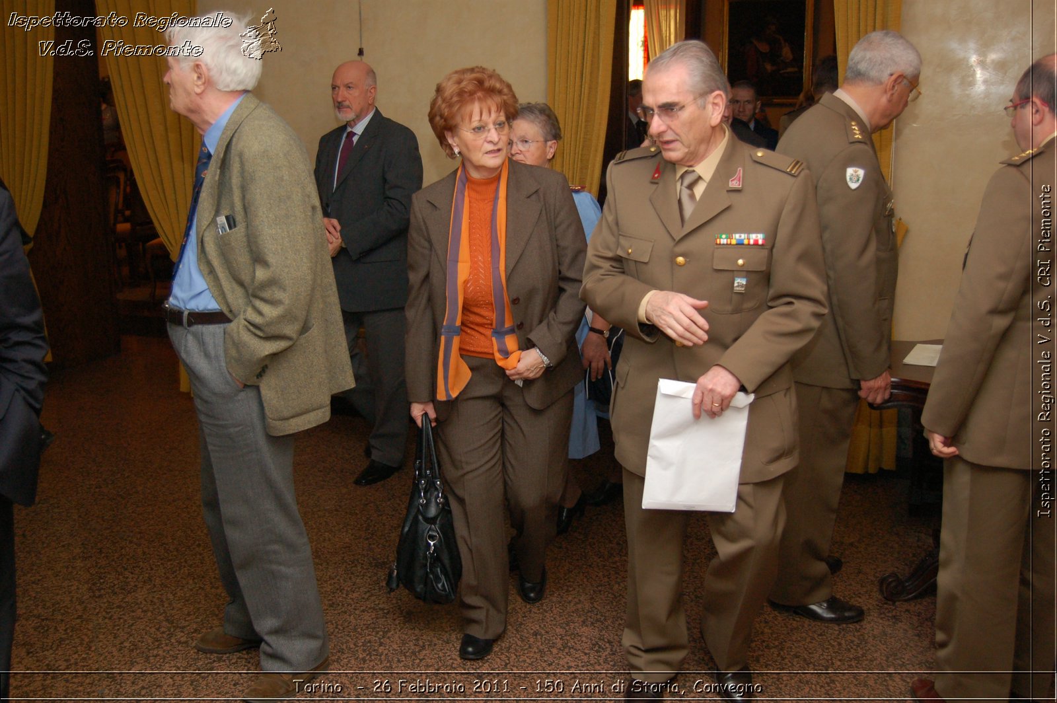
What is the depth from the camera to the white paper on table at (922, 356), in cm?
360.5
